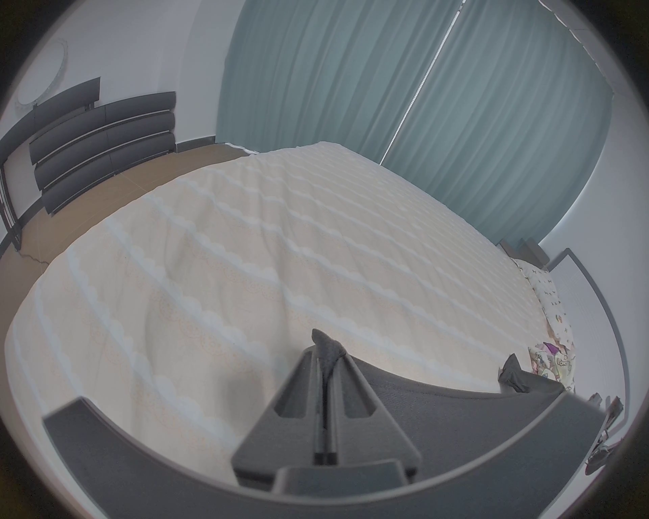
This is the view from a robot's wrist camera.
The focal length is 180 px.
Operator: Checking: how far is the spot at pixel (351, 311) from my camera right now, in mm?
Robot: 210 mm.
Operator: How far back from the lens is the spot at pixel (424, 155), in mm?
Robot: The spot at pixel (424, 155) sits about 1062 mm away.
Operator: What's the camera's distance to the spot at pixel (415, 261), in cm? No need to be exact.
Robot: Looks like 34 cm.
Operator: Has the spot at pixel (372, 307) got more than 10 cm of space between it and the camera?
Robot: Yes.
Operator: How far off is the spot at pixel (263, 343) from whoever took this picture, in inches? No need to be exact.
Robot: About 6 in from the camera.
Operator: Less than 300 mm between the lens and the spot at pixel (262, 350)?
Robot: Yes.
